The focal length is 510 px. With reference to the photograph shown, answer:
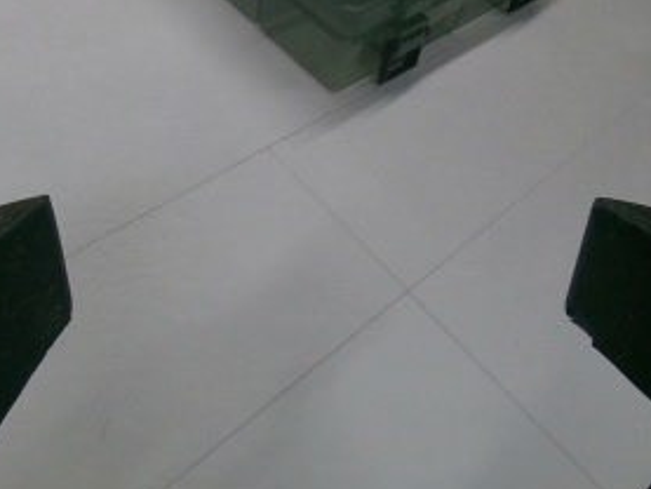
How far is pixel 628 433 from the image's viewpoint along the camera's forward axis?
0.20 meters

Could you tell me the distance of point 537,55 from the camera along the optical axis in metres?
0.31

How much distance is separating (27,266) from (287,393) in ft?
0.39

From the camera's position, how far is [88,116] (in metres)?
0.23

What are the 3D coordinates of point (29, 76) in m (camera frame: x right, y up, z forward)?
(-0.142, 0.081, 0.233)

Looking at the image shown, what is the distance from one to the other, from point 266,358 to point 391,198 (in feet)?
0.31

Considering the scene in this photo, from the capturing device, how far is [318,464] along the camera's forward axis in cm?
16.8

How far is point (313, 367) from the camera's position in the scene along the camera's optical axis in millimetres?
186

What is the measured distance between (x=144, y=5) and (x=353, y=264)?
0.624ft

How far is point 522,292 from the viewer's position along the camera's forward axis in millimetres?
222

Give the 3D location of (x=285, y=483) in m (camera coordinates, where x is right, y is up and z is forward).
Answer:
(-0.013, -0.078, 0.163)

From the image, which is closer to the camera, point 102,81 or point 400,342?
point 400,342

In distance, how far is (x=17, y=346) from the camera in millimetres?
72

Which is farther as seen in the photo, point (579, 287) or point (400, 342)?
point (400, 342)

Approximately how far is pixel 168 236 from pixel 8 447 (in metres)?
0.09

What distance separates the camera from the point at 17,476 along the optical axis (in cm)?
14.7

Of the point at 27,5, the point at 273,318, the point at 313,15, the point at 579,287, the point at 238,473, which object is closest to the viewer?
the point at 579,287

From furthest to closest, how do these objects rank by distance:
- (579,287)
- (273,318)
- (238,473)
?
1. (273,318)
2. (238,473)
3. (579,287)

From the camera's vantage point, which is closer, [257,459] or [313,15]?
[257,459]

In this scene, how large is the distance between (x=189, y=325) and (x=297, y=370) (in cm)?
4.3

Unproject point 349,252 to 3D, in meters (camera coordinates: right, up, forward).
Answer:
(0.009, -0.004, 0.215)

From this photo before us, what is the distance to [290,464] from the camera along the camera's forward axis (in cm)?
16.6

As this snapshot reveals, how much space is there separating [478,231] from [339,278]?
0.07 metres
